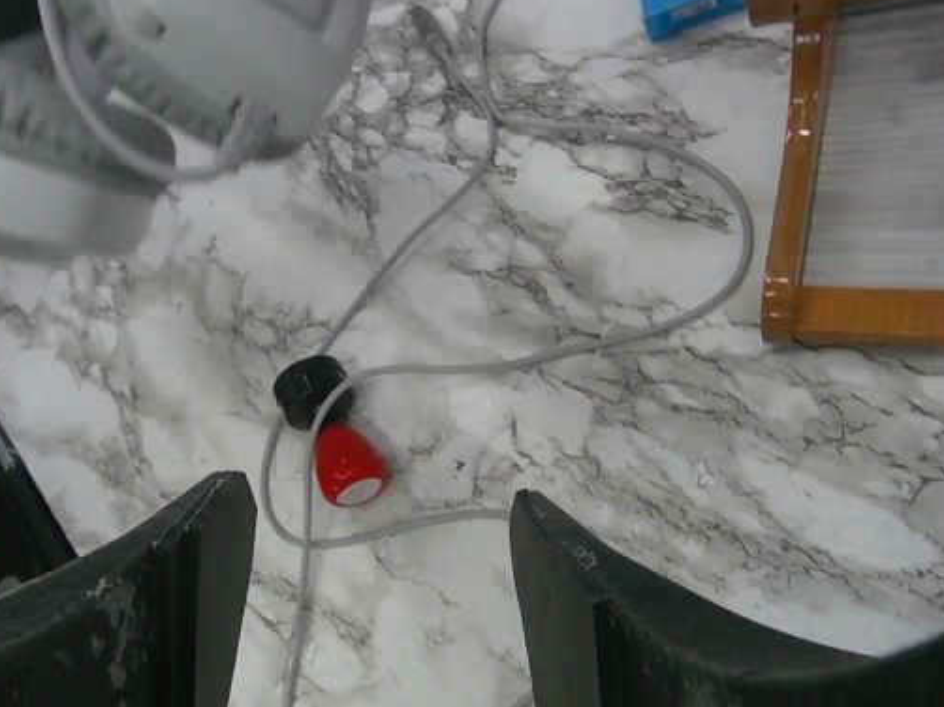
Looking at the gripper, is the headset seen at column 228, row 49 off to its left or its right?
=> left
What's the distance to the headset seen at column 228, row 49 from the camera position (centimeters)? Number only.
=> 18.8
